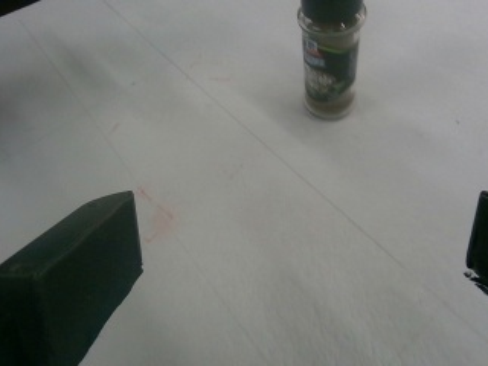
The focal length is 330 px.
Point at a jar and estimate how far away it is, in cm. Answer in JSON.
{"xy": [331, 60], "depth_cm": 21.3}
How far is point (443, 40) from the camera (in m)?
0.29
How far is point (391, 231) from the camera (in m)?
0.21
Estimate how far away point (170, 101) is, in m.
0.29
